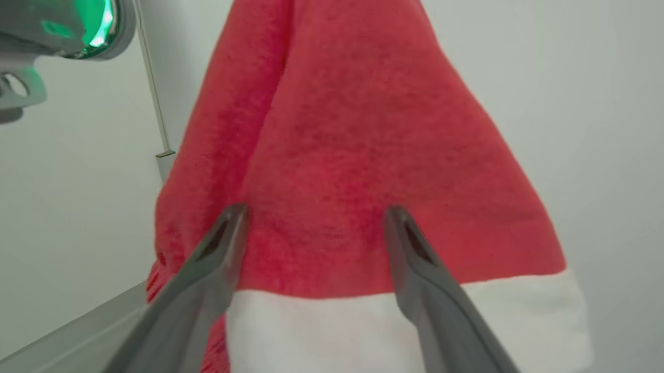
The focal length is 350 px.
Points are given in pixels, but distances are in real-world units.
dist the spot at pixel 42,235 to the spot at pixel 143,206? 20.3 centimeters
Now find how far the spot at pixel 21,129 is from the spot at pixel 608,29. 87.9 centimeters
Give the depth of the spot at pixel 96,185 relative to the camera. 69.5 centimeters
